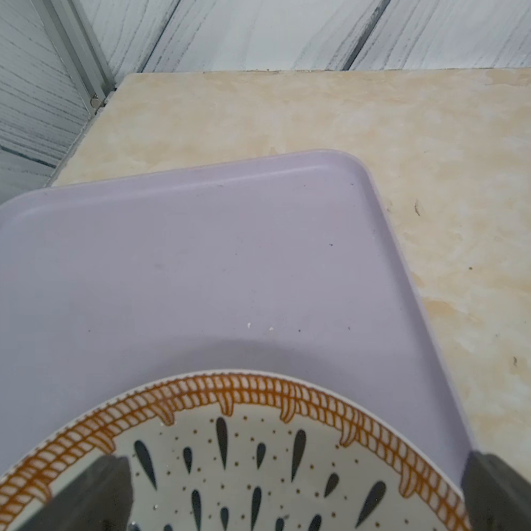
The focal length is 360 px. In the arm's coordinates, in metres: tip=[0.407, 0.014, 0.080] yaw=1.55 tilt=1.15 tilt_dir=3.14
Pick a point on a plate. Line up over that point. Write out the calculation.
Plate: pixel (260, 449)
Going straight down, the gripper lands at: (290, 493)
Offset right in the image ~ -0.011 m
Offset up in the image ~ 0.015 m
Image right, in the arm's axes = (cos(yaw), sin(yaw)) = (cos(1.55), sin(1.55)) = (0.021, 1.000)
Image up, in the arm's axes = (-sin(yaw), cos(yaw)) = (-1.000, 0.021)
Move = offset right * image right + offset up * image up = -0.011 * (0.021, 1.000) + 0.015 * (-1.000, 0.021) = (-0.015, -0.011) m
New position = tip + move = (0.407, 0.014) + (-0.015, -0.011) = (0.392, 0.003) m
Distance to move = sqrt((-0.015)**2 + (-0.011)**2) = 0.019 m
Already lined up (within 0.02 m)? 0.019 < 0.02, so yes
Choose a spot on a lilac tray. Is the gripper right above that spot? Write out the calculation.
Lilac tray: pixel (176, 255)
Going straight down, the gripper lands at: (290, 493)
Offset right in the image ~ -0.069 m
Offset up in the image ~ 0.122 m
Image right, in the arm's axes = (cos(yaw), sin(yaw)) = (cos(1.55), sin(1.55)) = (0.021, 1.000)
Image up, in the arm's axes = (-sin(yaw), cos(yaw)) = (-1.000, 0.021)
Move = offset right * image right + offset up * image up = -0.069 * (0.021, 1.000) + 0.122 * (-1.000, 0.021) = (-0.123, -0.066) m
New position = tip + move = (0.407, 0.014) + (-0.123, -0.066) = (0.284, -0.052) m
Distance to move = sqrt((-0.123)**2 + (-0.066)**2) = 0.140 m
Lined up (within 0.02 m)? 0.140 >= 0.02, so no
